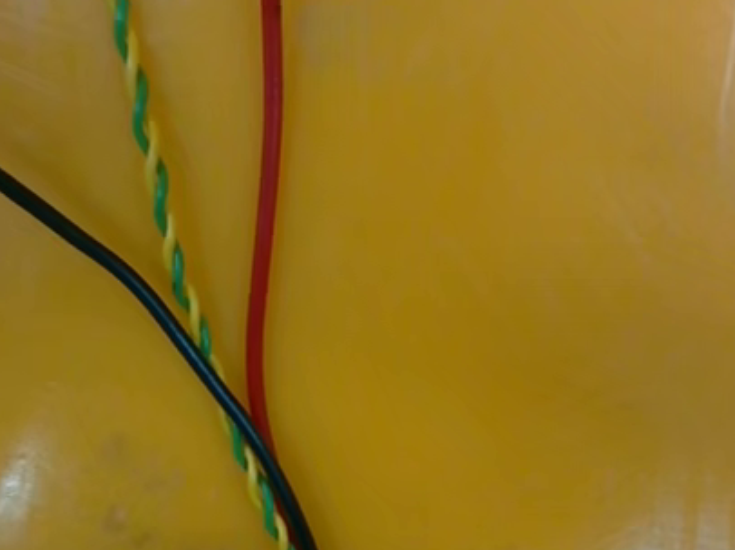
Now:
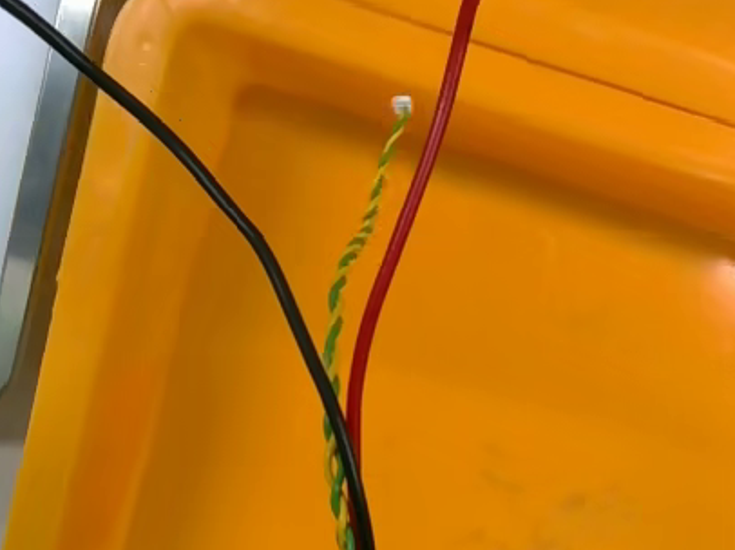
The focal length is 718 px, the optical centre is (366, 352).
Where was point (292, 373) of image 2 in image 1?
out of view
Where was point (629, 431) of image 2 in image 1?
[528, 409]
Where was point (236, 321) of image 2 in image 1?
out of view
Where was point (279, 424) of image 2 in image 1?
out of view
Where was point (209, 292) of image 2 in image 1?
out of view
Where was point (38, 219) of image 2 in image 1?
out of view
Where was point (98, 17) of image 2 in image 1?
out of view
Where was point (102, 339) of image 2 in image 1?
out of view
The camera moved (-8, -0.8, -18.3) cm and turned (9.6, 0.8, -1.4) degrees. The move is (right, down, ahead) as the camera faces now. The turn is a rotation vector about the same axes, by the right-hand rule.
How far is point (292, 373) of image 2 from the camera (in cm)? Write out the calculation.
Match in image 1: out of view, so can't triangulate
Depth by eye ≈ 26.7 cm
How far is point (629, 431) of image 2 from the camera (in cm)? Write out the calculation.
Match in image 1: (528, 409)
Lens distortion: small
Without the rotation = (528, 409) rotated by (-9.6, -0.8, 1.4) degrees = (519, 536)
Parallax in x = 519 - 629 = -110 px
Pixels from centre = 519 - 366 = 153 px
Depth = (focal length * move right - pixels from centre * move ahead) / parallax = (718 * (-8) - 153 * (-18.3)) / (-110) = (-5744 - (-2799.9)) / (-110) = -2944.1 / (-110) = 26.8 cm
